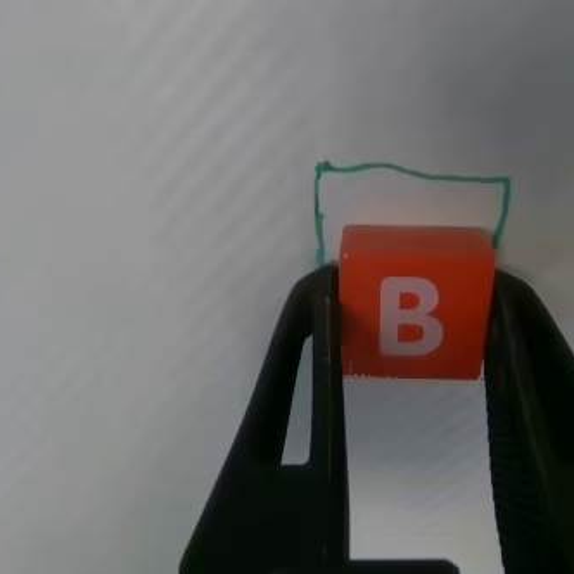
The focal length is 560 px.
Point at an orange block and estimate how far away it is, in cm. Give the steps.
Location: (414, 268)
Edges: (414, 378), (417, 227)
Size in the image = sqrt((417 - 414)^2 + (378 - 227)^2) = 151 px
Physical size: about 3.1 cm
Depth = focal length * physical size / size in the image = 560 * 3.1 / 151 = 11.5 cm
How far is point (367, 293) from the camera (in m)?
0.11
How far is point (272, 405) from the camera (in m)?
0.09
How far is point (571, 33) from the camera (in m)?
0.10
